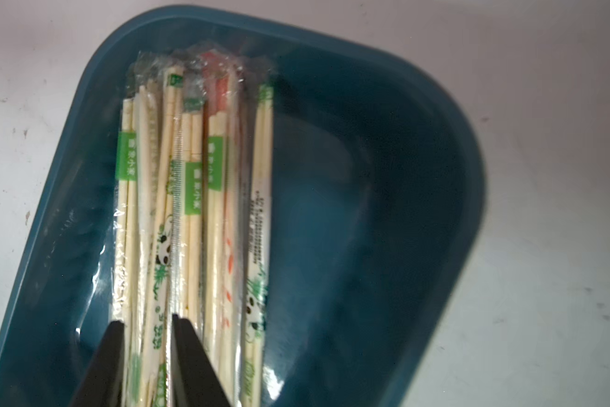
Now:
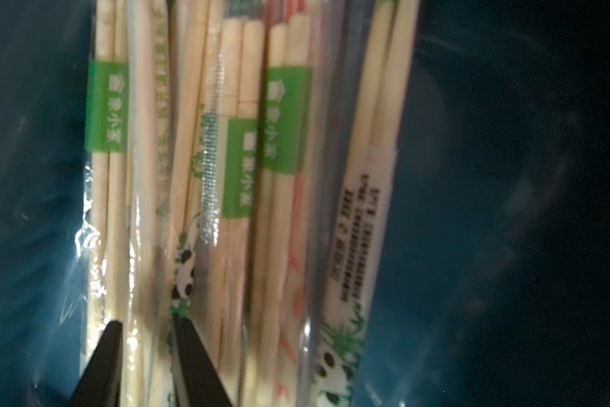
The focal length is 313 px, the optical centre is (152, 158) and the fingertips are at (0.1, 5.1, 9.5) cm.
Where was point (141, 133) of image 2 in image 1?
[142, 170]
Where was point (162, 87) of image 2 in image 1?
[154, 146]
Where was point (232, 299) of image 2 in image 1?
[192, 264]
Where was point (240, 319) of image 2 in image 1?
[197, 276]
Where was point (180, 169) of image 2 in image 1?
[161, 189]
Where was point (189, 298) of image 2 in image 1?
[166, 264]
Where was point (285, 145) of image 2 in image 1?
[217, 175]
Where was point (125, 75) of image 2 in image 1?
[136, 139]
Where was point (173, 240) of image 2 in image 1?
[157, 230]
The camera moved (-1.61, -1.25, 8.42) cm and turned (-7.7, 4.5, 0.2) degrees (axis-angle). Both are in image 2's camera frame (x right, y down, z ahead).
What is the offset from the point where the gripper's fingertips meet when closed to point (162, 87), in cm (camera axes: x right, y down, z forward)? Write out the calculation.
Match in image 1: (154, 146)
Lens distortion: small
Corrected for the turn = (154, 146) rotated by (7.7, -4.5, -0.2) degrees = (129, 103)
Parallax in x = 129 - 162 = -33 px
Pixels from centre = 129 - 152 = -23 px
Depth = (focal length * move right - pixels from centre * move ahead) / parallax = (313 * (-1.61) - (-23) * 8.42) / (-33) = (-503.93 - (-193.66)) / (-33) = -310.27 / (-33) = 9.4 cm
Right of the camera = (x - centre x) * depth / focal length = (162 - 152) * 9.4 / 313 = 0.3 cm
Down from the camera = (y - centre y) * depth / focal length = (87 - 158) * 9.4 / 313 = -2.1 cm
From the fingertips = (right, down, depth) - fingertips = (0.3, -2.1, 9.4) - (0.1, 5.1, 9.5) = (0.2, -7.2, -0.1) cm
Is that point where the fingertips would close? no
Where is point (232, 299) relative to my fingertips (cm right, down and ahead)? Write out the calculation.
Match in image 1: (192, 264)
Lens distortion: small
Corrected for the turn = (192, 264) rotated by (7.7, -4.5, -0.2) degrees = (167, 218)
Parallax in y = 218 - 299 = -81 px
Pixels from centre = 218 - 158 = 60 px
Depth = (focal length * move down - pixels from centre * move ahead) / parallax = (313 * (-1.25) - 60 * 8.42) / (-81) = (-391.25 - 505.2) / (-81) = -896.45 / (-81) = 11.1 cm
Right of the camera: about 2.8 cm
Down from the camera: about 4.7 cm
From the fingertips = (right, down, depth) - fingertips = (2.8, 4.7, 11.1) - (0.1, 5.1, 9.5) = (2.7, -0.4, 1.6) cm
Is that point where the fingertips would close? no
